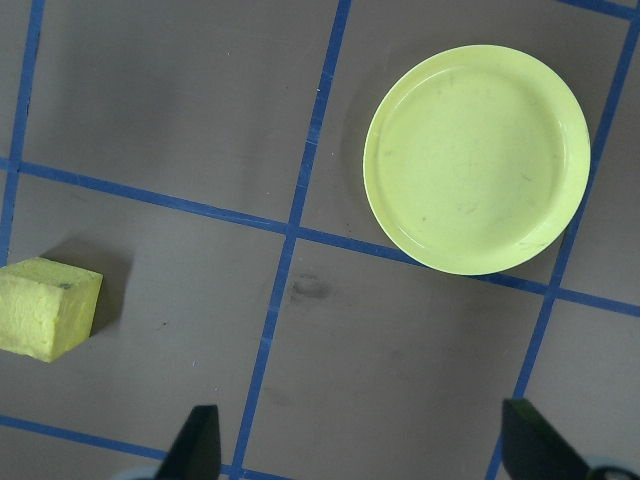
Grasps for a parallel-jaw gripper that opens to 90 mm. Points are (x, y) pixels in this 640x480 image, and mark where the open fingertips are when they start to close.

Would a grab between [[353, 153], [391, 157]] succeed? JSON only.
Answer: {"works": true}

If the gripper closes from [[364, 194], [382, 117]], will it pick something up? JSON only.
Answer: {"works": false, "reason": "too_narrow"}

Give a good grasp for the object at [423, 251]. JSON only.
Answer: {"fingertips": [[335, 165], [411, 148]]}

